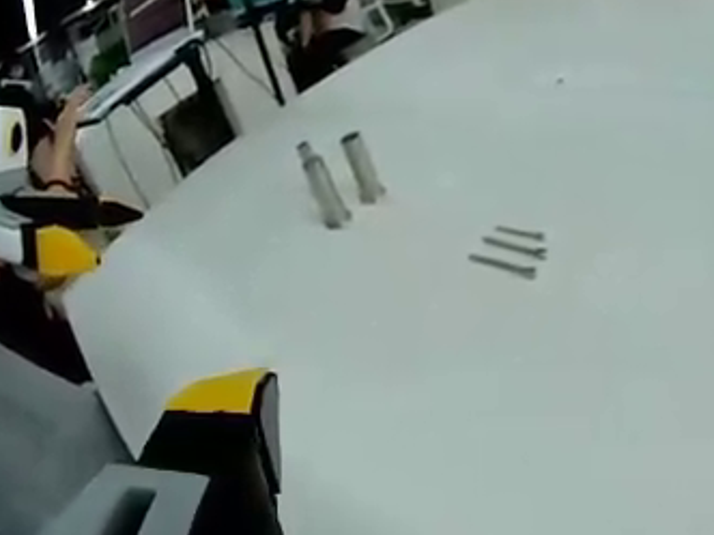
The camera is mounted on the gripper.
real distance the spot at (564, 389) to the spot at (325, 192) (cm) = 27.1
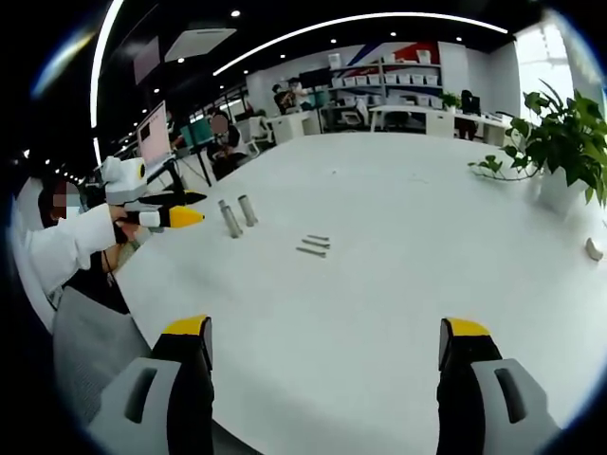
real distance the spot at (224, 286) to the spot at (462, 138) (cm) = 405.0
